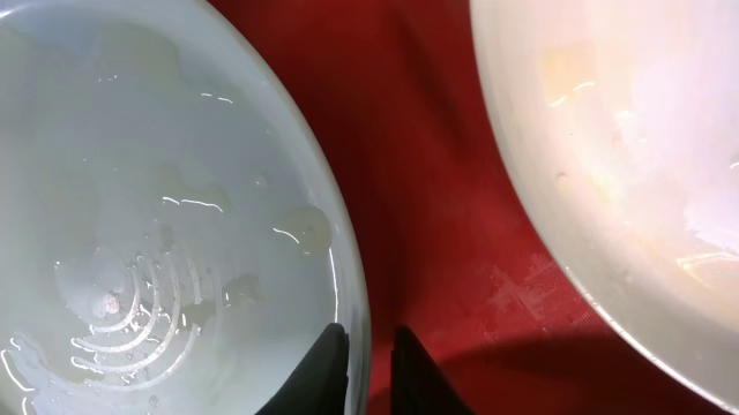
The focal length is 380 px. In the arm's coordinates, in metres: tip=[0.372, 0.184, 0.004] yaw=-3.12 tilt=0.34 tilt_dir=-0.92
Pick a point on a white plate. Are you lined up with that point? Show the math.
White plate: pixel (176, 219)
Where the gripper would land: (370, 331)
Error right in the picture ≈ -0.059 m
Error up in the picture ≈ 0.027 m
Picture right, in the arm's axes = (cos(yaw), sin(yaw)) = (cos(-3.12), sin(-3.12)) = (-1.000, -0.022)
Picture up, in the arm's axes = (-sin(yaw), cos(yaw)) = (0.022, -1.000)
Move = error right × picture right + error up × picture up = -0.059 × (-1.000, -0.022) + 0.027 × (0.022, -1.000) = (0.060, -0.026) m
New position = tip + move = (0.372, 0.184) + (0.060, -0.026) = (0.432, 0.158) m
Distance to move = √(0.060² + (-0.026)²) = 0.065 m
Lined up (within 0.02 m)? 0.065 ≥ 0.02, so no
